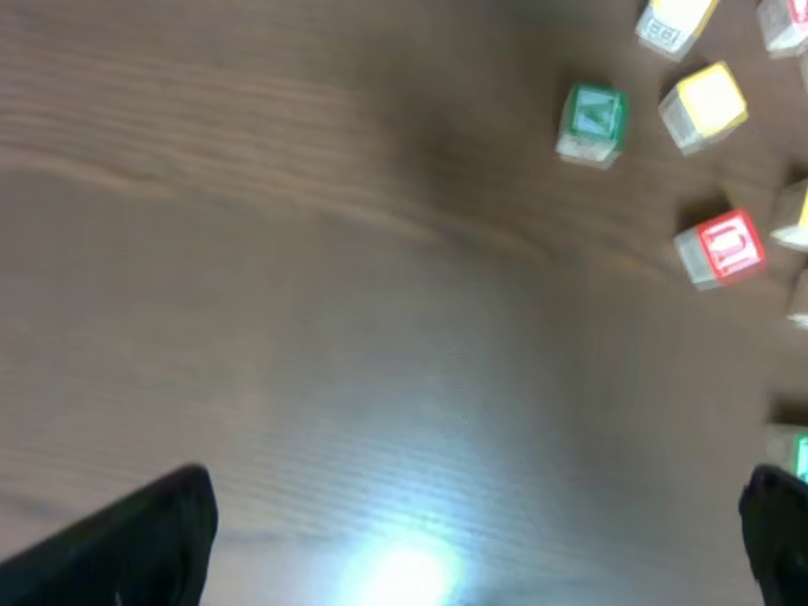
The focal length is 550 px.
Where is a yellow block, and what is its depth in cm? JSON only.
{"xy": [711, 95], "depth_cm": 29.8}
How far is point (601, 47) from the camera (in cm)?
33.0
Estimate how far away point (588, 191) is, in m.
0.325
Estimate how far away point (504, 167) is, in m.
0.325
